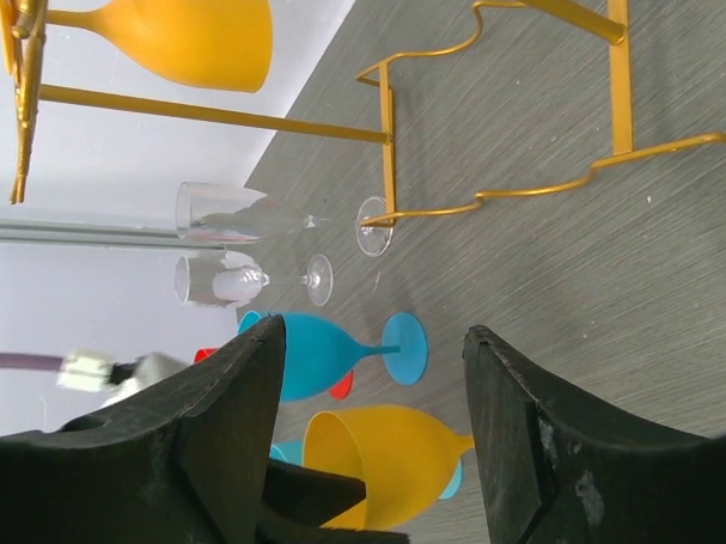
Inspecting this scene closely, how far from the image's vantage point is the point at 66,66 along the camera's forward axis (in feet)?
2.141

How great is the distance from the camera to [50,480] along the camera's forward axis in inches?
1.90

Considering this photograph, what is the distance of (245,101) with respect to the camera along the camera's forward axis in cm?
77.1

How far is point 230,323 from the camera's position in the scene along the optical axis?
1000 mm

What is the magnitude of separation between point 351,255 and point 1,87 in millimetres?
486

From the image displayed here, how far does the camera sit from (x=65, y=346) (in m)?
0.860

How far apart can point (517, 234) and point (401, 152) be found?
0.603ft

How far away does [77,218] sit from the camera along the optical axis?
0.923 metres

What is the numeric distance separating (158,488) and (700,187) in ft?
1.103

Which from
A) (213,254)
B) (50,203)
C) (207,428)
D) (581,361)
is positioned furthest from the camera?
(50,203)

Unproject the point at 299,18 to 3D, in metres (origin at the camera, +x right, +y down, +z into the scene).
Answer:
(-0.080, -0.324, 0.664)

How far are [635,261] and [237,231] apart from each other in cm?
33.6

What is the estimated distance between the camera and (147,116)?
2.473 ft

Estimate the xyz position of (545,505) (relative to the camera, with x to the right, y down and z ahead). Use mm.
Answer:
(27, 35, 75)

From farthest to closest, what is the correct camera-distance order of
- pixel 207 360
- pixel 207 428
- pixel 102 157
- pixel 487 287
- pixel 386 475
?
pixel 102 157 > pixel 487 287 > pixel 386 475 > pixel 207 360 > pixel 207 428

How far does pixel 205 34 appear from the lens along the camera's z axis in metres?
0.364

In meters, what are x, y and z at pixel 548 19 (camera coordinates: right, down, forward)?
(0.144, -0.195, 0.394)

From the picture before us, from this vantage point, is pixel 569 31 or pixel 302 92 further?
pixel 302 92

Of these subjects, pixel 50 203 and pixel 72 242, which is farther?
pixel 72 242

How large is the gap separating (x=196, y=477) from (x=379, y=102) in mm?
553

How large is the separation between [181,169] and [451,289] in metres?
0.581

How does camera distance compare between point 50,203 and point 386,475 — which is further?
point 50,203

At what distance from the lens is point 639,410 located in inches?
12.91
